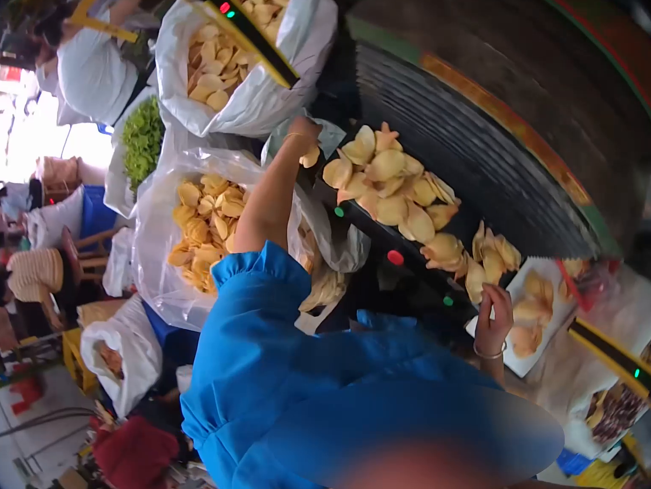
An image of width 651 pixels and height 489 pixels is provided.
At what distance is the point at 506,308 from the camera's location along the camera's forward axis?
1.148 ft

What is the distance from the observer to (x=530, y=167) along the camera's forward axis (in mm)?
260

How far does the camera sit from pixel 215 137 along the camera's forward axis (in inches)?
34.84

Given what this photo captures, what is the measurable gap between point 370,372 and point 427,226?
0.374 metres

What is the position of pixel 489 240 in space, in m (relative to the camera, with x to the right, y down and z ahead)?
(0.360, -0.009, 0.495)

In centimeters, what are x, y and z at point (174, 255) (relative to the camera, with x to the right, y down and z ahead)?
(-50.6, 3.6, 77.3)

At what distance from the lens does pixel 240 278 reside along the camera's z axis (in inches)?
10.29

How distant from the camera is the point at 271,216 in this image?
382mm

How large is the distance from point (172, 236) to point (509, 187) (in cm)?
97.6

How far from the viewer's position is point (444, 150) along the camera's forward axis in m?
0.404

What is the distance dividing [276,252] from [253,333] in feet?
0.386

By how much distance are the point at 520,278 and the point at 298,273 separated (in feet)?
1.858

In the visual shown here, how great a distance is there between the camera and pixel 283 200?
0.418m

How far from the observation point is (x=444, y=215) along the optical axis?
517 millimetres

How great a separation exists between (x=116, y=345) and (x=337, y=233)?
1.239 m

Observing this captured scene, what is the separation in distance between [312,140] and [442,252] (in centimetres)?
36.0

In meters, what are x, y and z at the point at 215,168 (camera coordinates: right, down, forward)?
(-0.280, -0.196, 0.610)

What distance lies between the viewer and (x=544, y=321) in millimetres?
462
